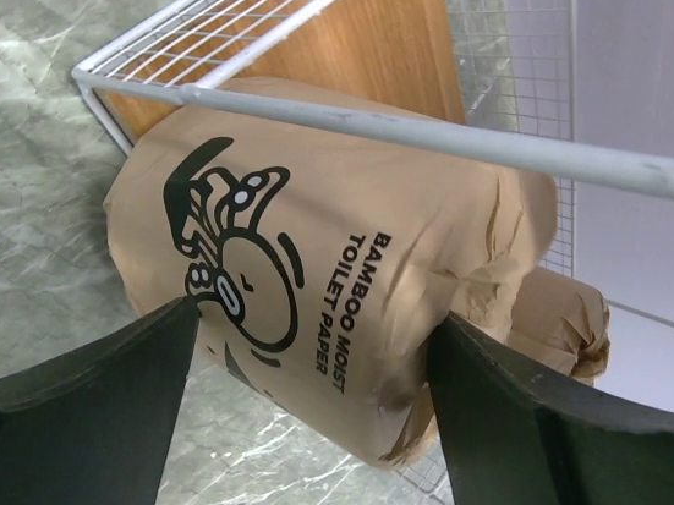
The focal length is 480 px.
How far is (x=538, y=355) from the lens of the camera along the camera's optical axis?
0.227 meters

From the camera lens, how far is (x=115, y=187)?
160 millimetres

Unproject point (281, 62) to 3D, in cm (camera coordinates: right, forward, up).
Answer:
(-2.4, 20.8, 8.3)

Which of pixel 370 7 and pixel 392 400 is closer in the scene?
pixel 392 400

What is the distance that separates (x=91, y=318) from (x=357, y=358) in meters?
0.135

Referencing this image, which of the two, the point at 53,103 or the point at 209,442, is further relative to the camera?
the point at 209,442

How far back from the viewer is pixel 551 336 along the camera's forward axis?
0.750ft

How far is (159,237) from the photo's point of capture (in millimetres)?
148

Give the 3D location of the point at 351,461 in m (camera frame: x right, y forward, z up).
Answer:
(0.012, 0.387, -0.170)

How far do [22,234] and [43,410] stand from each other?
4.87 inches

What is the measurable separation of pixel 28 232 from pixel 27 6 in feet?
0.247

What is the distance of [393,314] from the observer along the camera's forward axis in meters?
0.108

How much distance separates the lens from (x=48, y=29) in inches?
6.10

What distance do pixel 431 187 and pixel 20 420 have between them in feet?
0.303

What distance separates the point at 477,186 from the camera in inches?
4.62

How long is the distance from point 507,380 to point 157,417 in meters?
0.083

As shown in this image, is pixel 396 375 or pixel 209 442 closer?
pixel 396 375

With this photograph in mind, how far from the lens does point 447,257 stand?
0.377 ft

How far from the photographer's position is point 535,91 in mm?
373

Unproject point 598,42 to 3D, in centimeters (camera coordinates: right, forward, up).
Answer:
(17.6, 32.3, 14.1)

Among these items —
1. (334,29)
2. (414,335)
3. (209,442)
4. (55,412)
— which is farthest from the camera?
(209,442)

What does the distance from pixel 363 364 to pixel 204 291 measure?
56mm

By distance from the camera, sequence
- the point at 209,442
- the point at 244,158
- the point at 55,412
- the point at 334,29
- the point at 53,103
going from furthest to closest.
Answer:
1. the point at 209,442
2. the point at 334,29
3. the point at 53,103
4. the point at 244,158
5. the point at 55,412
